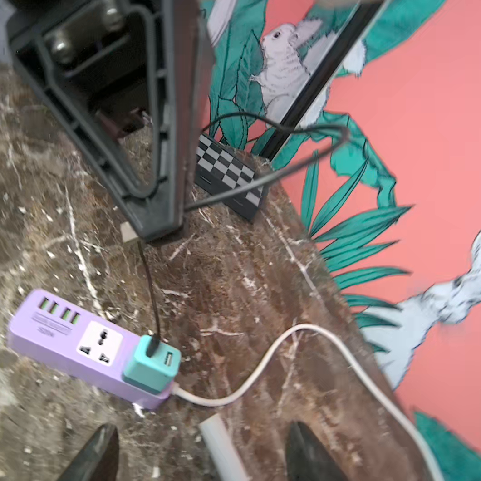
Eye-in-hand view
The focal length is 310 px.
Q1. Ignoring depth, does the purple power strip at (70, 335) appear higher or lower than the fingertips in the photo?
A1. Higher.

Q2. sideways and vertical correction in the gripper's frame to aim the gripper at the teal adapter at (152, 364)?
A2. 4.1 centimeters to the left, then 9.8 centimeters down.

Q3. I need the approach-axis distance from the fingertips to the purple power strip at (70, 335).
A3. About 16.2 centimeters.

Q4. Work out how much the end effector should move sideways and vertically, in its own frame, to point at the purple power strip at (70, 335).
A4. 12.1 centimeters to the left, then 9.5 centimeters down.

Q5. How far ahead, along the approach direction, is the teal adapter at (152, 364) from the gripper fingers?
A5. About 13.0 centimeters.

